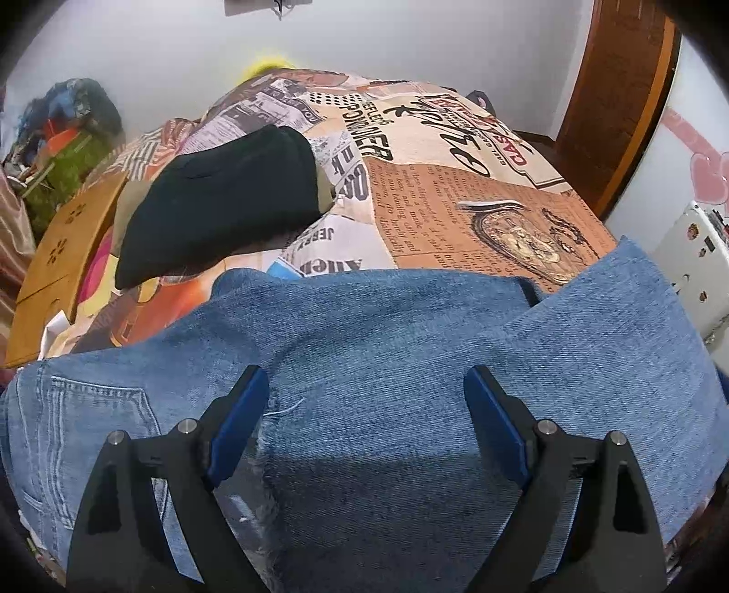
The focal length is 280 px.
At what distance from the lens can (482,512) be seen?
3.10 inches

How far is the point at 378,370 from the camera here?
11.5cm

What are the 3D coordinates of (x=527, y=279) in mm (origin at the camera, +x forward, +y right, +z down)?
(152, 100, -10)

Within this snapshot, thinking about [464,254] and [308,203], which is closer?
[464,254]

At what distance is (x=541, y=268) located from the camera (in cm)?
20.8

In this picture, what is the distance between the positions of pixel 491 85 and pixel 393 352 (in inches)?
79.63

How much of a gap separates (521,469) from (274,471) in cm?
8.8

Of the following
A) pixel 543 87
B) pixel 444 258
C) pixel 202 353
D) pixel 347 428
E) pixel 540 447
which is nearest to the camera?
pixel 540 447

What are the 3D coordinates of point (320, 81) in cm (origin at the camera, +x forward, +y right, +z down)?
(52.5, -10.9, -51.6)

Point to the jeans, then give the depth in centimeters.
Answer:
(410, 347), 12.3 centimeters

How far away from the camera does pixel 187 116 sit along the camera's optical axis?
1.028 m

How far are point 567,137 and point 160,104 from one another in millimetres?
2739

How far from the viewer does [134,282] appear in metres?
0.231

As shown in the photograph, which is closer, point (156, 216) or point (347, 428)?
point (347, 428)

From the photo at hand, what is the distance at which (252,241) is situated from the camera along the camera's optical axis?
9.90 inches

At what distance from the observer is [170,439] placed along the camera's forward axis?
5.7 centimetres

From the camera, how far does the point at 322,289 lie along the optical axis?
0.139m

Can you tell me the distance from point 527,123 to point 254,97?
6.853 ft
